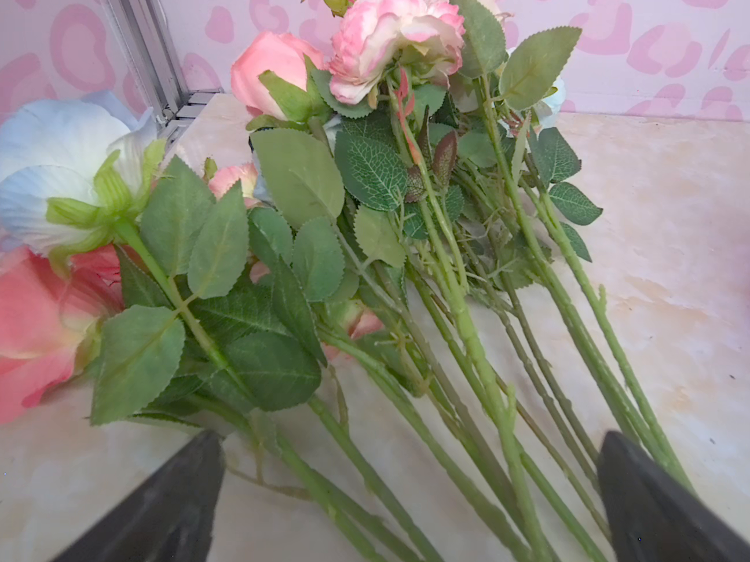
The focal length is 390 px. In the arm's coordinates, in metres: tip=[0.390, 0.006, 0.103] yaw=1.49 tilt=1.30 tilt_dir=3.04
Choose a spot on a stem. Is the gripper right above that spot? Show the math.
Stem: pixel (372, 480)
Going straight down, the gripper lands at: (399, 539)
Offset right in the image ≈ -0.012 m
Offset up in the image ≈ 0.017 m
Image right, in the arm's axes = (cos(yaw), sin(yaw)) = (cos(1.49), sin(1.49)) = (0.081, 0.997)
Image up, in the arm's axes = (-sin(yaw), cos(yaw)) = (-0.997, 0.081)
Move = offset right · image right + offset up · image up = -0.012 · (0.081, 0.997) + 0.017 · (-0.997, 0.081) = (-0.018, -0.011) m
Target = tip + move = (0.390, 0.006) + (-0.018, -0.011) = (0.372, -0.005) m
Length of the move = √((-0.018)² + (-0.011)²) = 0.021 m
Lined up (within 0.02 m)? 0.021 ≥ 0.02, so no
